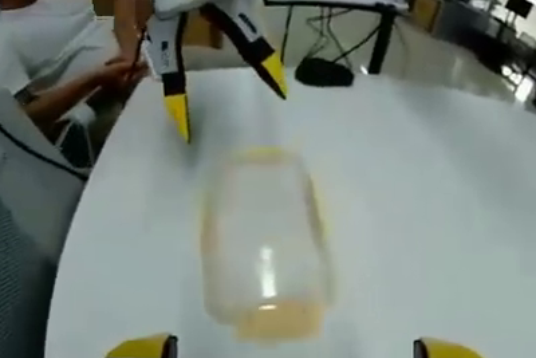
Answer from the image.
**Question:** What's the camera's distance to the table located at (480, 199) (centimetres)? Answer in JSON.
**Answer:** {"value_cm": 31.1}

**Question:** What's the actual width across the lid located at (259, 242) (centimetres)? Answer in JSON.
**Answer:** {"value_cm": 11.2}

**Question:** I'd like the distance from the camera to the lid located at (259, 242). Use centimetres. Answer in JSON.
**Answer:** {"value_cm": 25.0}

